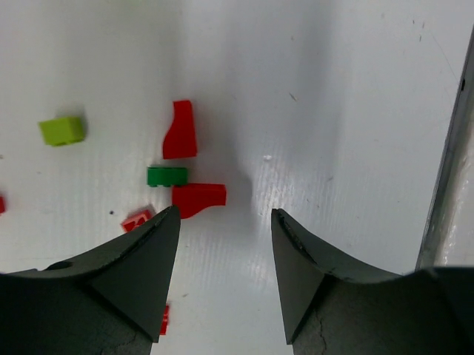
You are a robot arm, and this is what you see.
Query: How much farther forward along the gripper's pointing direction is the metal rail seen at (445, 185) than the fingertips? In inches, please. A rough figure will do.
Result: Approximately 2 inches.
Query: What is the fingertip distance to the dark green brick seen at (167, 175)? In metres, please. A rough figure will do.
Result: Approximately 0.05 metres.
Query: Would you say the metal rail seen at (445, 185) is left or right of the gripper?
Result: Right.
